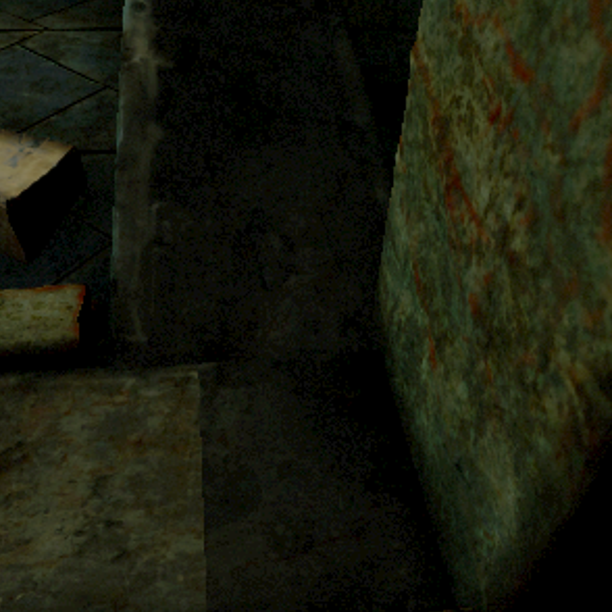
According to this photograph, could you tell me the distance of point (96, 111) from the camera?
7.88ft

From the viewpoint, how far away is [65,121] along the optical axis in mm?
2357

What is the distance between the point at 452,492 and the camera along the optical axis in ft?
3.81

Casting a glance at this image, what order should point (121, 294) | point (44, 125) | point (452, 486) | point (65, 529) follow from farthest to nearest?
point (44, 125), point (121, 294), point (65, 529), point (452, 486)

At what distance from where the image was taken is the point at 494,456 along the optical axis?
0.97m

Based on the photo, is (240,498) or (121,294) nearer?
(240,498)

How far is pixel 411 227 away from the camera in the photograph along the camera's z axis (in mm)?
1232

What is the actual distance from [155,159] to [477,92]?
1149 mm

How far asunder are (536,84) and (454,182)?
26cm

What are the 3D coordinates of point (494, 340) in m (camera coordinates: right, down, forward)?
(0.26, 0.04, 0.93)

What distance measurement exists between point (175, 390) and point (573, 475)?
3.07 feet

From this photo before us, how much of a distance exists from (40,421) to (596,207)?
1181 mm

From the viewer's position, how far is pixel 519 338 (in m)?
0.85

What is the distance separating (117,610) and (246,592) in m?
0.22

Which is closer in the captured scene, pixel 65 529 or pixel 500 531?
pixel 500 531

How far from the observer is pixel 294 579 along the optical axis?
3.97 ft

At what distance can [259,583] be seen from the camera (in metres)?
1.20

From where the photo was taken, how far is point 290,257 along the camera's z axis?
67.3 inches

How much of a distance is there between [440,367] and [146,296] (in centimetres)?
78

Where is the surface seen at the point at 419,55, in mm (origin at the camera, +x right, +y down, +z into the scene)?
(199, -443, 1144)

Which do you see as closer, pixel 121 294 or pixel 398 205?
pixel 398 205

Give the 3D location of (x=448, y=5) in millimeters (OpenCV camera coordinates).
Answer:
(219, -463, 996)

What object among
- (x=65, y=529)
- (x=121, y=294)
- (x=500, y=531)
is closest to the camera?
(x=500, y=531)
